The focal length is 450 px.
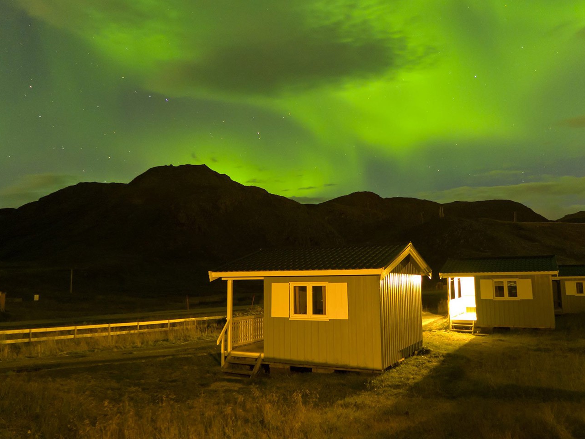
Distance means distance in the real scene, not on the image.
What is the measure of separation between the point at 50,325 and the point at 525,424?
27.9 m

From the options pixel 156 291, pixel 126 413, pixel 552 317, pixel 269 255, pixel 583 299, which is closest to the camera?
pixel 126 413

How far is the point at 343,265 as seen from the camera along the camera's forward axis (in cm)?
1446

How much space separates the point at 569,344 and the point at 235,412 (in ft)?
50.6

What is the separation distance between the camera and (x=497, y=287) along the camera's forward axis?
79.3ft

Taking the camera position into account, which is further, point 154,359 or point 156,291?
point 156,291

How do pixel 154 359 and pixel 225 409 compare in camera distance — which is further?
pixel 154 359

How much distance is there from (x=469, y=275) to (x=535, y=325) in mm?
3948

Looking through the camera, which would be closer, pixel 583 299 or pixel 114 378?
pixel 114 378

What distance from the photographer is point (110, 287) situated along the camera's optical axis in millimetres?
63182

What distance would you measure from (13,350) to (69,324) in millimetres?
9487

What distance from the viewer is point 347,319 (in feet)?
46.6

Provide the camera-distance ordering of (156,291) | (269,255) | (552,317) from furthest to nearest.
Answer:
1. (156,291)
2. (552,317)
3. (269,255)

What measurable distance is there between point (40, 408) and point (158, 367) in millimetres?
6634

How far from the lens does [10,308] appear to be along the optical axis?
36.2 m

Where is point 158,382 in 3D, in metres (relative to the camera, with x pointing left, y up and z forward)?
(4.23, -5.15, 14.46)

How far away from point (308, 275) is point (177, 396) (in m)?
5.25

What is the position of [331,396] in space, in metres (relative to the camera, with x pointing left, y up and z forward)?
(-0.99, -4.48, 11.47)

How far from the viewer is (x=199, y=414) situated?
1018 cm

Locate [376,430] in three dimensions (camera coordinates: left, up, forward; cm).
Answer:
(-156, -393, 842)

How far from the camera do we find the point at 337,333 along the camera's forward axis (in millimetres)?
14325

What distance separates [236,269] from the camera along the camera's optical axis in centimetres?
1615

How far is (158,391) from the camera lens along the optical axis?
43.5 feet
